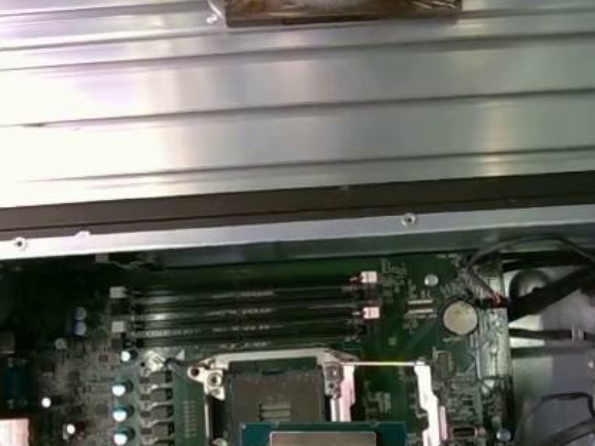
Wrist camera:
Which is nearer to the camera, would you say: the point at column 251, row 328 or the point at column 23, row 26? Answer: the point at column 251, row 328
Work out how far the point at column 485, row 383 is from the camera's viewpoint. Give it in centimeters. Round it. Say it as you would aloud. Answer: thirty-three centimetres
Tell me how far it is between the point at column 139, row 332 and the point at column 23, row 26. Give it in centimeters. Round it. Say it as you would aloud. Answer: twenty-three centimetres
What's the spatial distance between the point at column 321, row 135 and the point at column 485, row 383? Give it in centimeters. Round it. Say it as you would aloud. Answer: nineteen centimetres
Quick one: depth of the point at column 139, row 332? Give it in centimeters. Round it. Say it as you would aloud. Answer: thirty-four centimetres
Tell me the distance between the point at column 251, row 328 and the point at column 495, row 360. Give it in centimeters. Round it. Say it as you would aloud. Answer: fifteen centimetres
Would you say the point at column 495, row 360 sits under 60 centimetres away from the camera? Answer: yep
